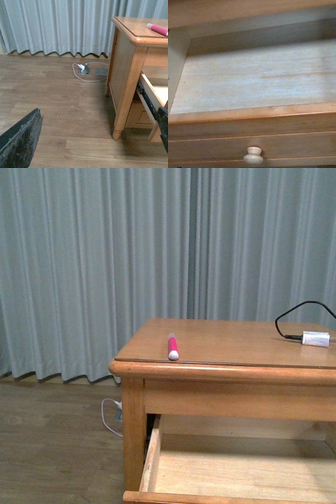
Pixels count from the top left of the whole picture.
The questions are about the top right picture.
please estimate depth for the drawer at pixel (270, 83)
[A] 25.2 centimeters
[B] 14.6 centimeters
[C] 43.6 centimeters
[C] 43.6 centimeters
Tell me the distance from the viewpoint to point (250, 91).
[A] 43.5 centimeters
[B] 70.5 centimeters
[A] 43.5 centimeters
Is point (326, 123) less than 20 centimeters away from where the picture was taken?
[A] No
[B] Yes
[A] No
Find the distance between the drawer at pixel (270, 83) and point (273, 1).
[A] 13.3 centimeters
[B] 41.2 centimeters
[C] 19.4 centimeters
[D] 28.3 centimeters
[A] 13.3 centimeters
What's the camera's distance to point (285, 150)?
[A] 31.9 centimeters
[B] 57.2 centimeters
[A] 31.9 centimeters
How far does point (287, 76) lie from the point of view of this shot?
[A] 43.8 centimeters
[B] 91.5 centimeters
[A] 43.8 centimeters
